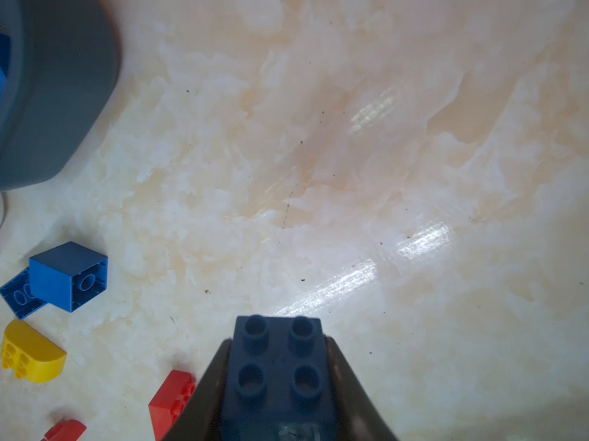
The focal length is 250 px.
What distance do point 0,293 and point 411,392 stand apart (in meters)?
0.341

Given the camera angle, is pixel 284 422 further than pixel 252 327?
No

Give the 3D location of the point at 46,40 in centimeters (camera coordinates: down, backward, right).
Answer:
(-7.5, -9.9, -11.1)

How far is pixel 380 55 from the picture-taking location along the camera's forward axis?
133 mm

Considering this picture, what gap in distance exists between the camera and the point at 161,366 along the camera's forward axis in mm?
222

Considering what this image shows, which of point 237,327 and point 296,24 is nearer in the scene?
point 237,327

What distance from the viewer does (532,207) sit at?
14.4 cm

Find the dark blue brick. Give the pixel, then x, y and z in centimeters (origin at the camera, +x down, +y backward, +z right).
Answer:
(277, 381), at (4.4, -7.3, -0.5)

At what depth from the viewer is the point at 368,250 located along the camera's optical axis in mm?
164

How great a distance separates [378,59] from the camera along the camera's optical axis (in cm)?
13.3

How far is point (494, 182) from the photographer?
0.470 feet

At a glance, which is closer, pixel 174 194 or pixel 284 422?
pixel 284 422

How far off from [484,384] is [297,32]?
0.239m

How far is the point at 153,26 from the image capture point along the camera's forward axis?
5.60 inches

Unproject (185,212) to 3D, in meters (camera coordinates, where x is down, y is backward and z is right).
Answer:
(-0.005, -0.175, -0.080)

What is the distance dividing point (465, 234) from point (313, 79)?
0.122m

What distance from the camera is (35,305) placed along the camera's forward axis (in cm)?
19.7
